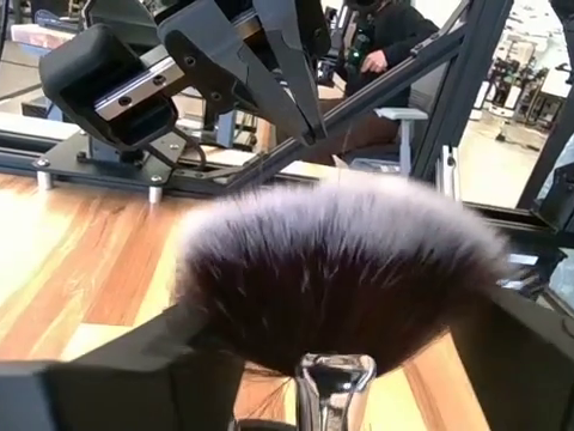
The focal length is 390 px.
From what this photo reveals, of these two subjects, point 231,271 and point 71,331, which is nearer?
point 231,271

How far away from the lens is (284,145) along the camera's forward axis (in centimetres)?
45.0

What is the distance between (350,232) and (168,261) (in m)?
0.288

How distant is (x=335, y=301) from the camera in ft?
0.261

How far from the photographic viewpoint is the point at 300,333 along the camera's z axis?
0.082 meters

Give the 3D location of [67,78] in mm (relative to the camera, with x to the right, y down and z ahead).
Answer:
(-98, -62, 183)

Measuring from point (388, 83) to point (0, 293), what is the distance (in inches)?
15.11

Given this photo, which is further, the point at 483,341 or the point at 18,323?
the point at 18,323

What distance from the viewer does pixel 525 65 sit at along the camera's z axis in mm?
3711

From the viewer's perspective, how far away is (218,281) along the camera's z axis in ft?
0.261

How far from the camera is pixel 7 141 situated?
0.451 m

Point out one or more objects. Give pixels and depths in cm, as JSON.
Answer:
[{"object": "silver ferrule", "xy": [337, 386], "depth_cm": 7.8}]

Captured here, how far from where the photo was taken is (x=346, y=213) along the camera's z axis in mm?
78

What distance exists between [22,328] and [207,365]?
0.771ft

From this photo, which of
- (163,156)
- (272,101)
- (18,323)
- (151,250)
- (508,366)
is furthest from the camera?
(163,156)

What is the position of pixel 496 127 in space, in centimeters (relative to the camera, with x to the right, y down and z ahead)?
(224.7, -94.3, 395.7)

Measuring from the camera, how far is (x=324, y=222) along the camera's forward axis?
0.254ft

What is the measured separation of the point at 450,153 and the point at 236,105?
327 mm
